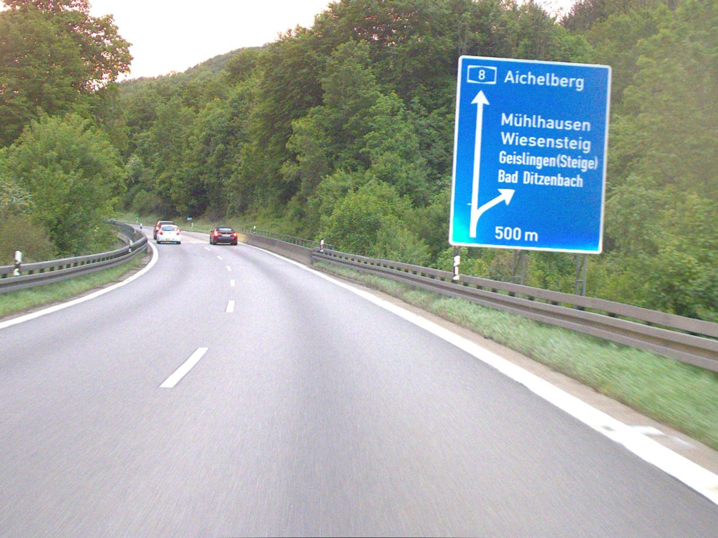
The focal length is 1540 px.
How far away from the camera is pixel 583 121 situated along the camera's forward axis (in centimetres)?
4512

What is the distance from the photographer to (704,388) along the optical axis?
45.9ft

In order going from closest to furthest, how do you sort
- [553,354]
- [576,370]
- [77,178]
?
[576,370] < [553,354] < [77,178]

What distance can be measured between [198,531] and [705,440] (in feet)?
18.7

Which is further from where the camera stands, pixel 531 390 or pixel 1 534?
pixel 531 390

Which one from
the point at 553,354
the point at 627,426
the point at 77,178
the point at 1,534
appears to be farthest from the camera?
the point at 77,178

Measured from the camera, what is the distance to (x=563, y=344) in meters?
20.8

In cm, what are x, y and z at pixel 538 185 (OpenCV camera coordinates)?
(525, -243, 4501)

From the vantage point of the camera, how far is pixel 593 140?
45125 millimetres

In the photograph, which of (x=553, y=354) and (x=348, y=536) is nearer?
(x=348, y=536)

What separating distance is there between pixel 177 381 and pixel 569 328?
8.85 meters

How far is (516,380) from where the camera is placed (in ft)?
58.4

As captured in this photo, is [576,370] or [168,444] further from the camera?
[576,370]

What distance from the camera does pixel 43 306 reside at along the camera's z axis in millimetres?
34110

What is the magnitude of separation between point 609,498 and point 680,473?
1356 millimetres

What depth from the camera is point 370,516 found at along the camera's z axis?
869 cm

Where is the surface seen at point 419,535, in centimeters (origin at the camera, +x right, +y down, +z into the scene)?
(32, 141, 819)

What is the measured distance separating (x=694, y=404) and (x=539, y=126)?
3189cm

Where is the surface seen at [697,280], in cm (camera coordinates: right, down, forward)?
(919, 32, 4185)

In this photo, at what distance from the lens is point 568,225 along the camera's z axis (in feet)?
148

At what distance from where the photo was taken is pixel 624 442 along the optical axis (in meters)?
12.3

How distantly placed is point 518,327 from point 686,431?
11730mm

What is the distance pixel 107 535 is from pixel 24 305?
2496 cm
